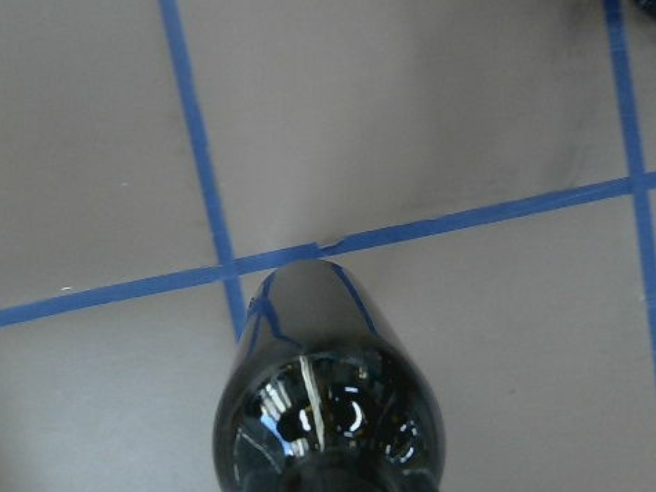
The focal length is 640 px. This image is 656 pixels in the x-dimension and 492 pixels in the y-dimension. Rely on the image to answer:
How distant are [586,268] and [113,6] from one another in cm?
31.1

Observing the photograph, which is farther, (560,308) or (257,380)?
(560,308)

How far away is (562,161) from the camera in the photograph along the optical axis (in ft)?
1.239

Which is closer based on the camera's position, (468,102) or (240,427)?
(240,427)

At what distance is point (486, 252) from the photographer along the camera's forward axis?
381mm

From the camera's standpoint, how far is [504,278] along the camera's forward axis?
15.10 inches

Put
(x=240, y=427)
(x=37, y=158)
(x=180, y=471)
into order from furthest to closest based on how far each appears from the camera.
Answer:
(x=180, y=471), (x=37, y=158), (x=240, y=427)

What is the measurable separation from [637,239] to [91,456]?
354 mm

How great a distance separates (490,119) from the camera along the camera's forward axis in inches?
14.68

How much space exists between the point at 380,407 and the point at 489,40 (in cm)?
25.7

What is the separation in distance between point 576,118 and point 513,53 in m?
0.052

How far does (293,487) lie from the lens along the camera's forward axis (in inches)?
5.98

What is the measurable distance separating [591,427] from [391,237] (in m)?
0.173

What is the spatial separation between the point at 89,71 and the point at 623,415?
37.8 centimetres

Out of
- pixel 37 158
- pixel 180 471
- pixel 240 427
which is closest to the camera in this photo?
pixel 240 427

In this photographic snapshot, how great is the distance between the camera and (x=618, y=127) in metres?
0.377

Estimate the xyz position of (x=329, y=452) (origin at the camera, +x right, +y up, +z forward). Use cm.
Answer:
(0.0, -5.5, 16.7)

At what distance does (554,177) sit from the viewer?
379mm

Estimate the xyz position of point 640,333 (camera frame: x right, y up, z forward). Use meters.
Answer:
(0.188, -0.053, 0.391)

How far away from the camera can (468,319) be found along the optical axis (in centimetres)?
38.5

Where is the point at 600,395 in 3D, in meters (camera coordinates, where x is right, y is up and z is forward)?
(0.166, -0.092, 0.395)

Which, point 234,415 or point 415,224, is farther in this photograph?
point 415,224

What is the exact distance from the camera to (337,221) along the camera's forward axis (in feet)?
1.229
